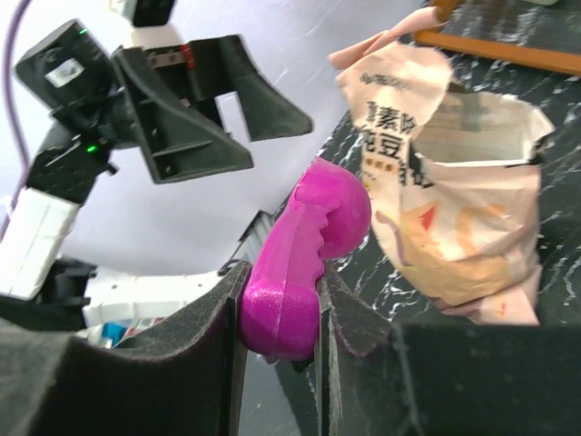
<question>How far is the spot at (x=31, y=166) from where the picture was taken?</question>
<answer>389 millimeters</answer>
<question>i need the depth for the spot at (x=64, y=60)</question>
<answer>332 millimeters</answer>
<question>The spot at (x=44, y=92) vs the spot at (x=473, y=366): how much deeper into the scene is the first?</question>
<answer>316 millimeters</answer>
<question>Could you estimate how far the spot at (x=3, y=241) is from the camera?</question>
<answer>450 millimeters</answer>
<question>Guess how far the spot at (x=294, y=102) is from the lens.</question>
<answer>811 millimeters</answer>
